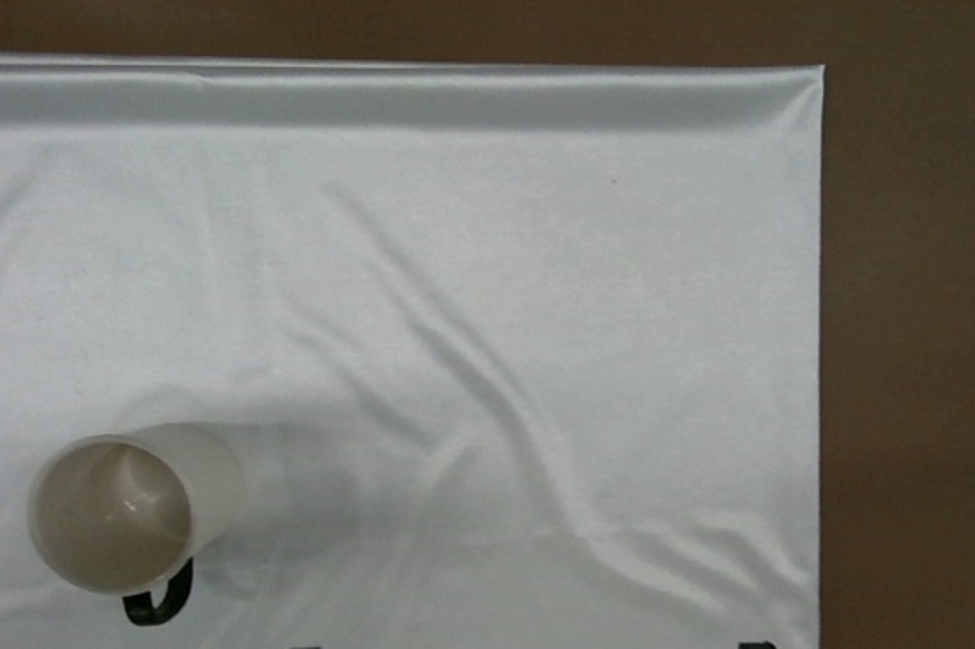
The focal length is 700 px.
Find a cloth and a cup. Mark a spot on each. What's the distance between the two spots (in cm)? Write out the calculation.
Cloth: at (487, 311), depth ≈ 49.2 cm
Cup: at (125, 507), depth ≈ 47.8 cm
Gap across the image ≈ 28.3 cm
Depth gap = 49.2 - 47.8 = 1.4 cm
Straight-line distance = √(gap across the image² + depth gap²) = √(28.3² + 1.4²) = 28.3 cm
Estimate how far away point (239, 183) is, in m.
0.469
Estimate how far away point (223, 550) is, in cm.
49.5
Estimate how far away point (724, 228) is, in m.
0.499
